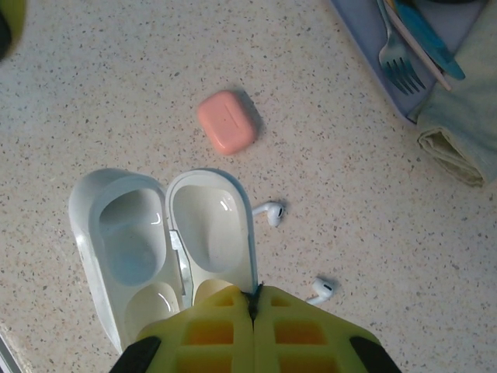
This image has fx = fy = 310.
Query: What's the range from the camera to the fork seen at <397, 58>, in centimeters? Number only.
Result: 28.9
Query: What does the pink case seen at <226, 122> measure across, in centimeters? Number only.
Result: 4.2
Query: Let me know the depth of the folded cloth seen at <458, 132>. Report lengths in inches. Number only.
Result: 9.7
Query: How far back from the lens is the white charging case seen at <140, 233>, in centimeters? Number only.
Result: 8.0
